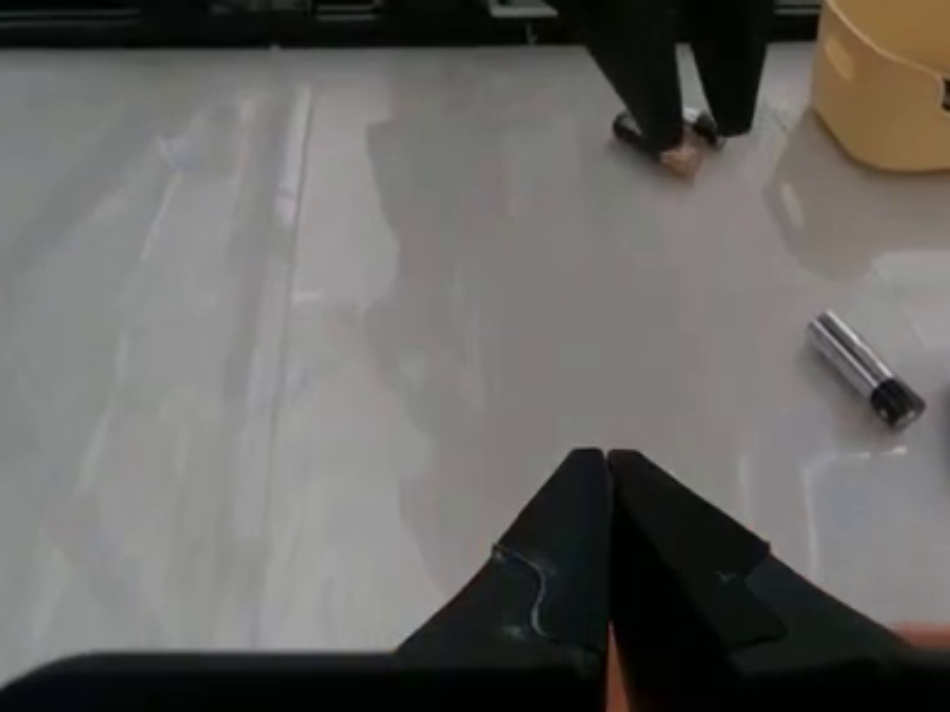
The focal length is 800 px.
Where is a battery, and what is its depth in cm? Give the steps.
Pixel: (838, 342)
Endpoints: (813, 320), (914, 421)
Apparent span = √((914 - 813)² + (421 - 320)²) = 143 px
Real span ≈ 5.2 cm
Depth = focal length · real span / apparent span = 800 · 5.2 / 143 = 29.1 cm
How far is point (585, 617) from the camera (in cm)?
6.2
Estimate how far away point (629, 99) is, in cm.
23.8
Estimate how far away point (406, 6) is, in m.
0.47
